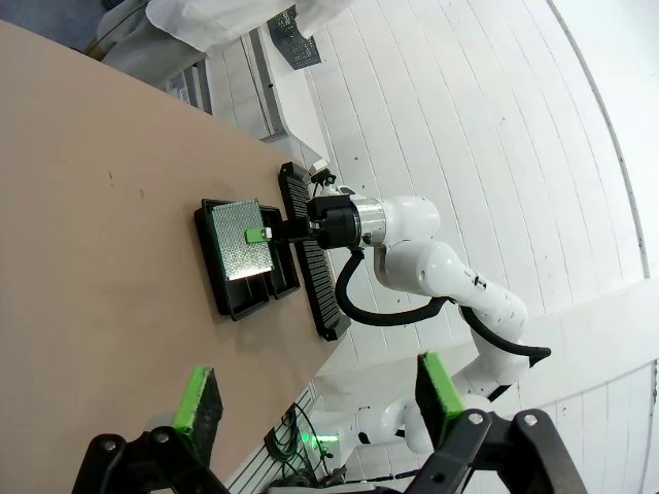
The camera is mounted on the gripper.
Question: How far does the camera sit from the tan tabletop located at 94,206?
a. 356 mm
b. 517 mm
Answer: a

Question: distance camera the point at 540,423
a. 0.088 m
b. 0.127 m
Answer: a

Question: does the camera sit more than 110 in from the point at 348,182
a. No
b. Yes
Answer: a

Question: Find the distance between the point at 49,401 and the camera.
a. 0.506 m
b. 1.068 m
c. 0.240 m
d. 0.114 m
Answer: c

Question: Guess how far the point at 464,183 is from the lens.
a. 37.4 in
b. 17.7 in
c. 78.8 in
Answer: c

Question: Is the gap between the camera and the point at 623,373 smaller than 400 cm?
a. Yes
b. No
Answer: a

